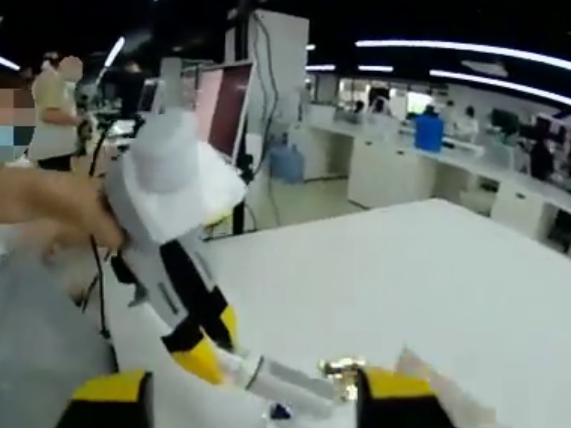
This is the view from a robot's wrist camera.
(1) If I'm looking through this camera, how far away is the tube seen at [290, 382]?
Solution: 22.8 cm.
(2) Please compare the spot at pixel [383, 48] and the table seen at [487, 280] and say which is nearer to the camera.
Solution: The table seen at [487, 280].
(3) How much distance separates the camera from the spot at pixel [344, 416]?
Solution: 27.7 cm.
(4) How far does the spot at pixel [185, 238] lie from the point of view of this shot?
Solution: 24.2 cm.
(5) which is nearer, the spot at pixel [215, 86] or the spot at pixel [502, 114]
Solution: The spot at pixel [215, 86].
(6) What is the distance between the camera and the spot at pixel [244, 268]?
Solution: 55.1 cm.
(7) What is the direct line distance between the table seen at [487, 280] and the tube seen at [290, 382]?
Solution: 54.6 cm.
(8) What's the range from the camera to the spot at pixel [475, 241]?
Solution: 76.1 cm.
